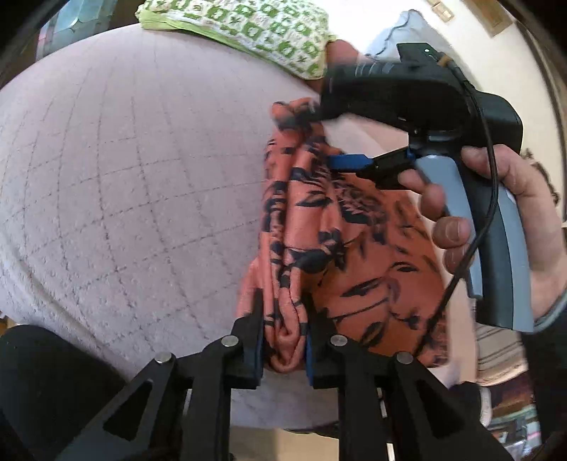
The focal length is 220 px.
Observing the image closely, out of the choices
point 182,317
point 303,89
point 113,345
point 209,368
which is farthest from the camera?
point 303,89

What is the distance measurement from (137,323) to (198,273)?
60 millimetres

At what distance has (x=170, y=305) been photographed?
0.129 metres

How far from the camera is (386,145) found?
2.053ft

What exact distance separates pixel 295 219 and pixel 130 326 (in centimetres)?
12.2

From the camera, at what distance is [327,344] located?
7.3cm

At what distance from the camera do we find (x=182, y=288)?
0.139 m

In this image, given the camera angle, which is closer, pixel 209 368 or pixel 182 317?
pixel 209 368

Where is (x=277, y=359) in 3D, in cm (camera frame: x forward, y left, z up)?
(8.8, 0.2, -5.3)

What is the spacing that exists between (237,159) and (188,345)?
19.3 centimetres

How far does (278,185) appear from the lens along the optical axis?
128 mm

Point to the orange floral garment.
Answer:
(354, 248)

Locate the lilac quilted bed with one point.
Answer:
(124, 177)

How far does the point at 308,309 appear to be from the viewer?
9.9 centimetres

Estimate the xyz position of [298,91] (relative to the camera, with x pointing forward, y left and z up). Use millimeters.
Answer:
(459, -42, 379)

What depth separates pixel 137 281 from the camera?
120 millimetres

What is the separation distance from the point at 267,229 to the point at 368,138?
25.64 inches

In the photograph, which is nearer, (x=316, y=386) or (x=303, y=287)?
(x=316, y=386)

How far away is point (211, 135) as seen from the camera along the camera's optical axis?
0.729ft
